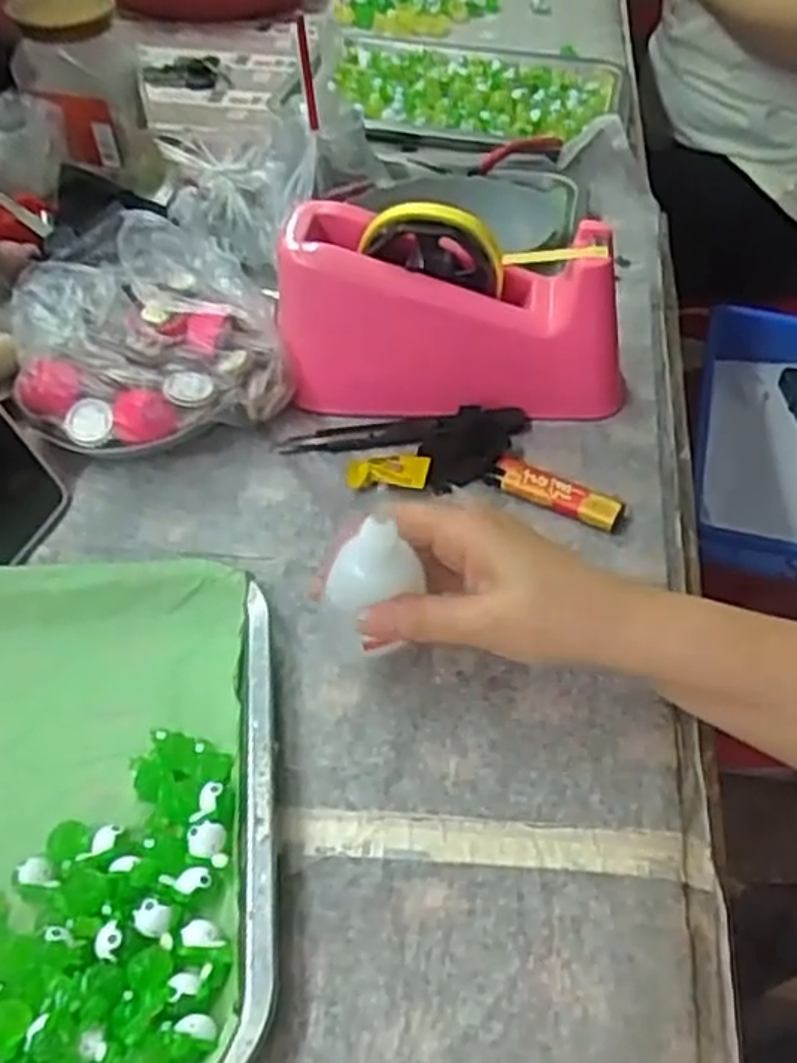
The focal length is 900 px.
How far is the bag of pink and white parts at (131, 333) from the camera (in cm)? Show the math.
Edges: (9, 331), (278, 331)
Actual size ≈ 16.0 cm
Size in pixels = 278 - 9 = 269 px
Depth = focal length × actual size / size in pixels = 900 × 16.0 / 269 = 53.5 cm
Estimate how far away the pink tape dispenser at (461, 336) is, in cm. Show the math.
Edges: (278, 308), (618, 312)
Actual size ≈ 19.9 cm
Size in pixels = √((618 - 278)² + (312 - 308)²) = 340 px
Depth = focal length × actual size / size in pixels = 900 × 19.9 / 340 = 52.7 cm
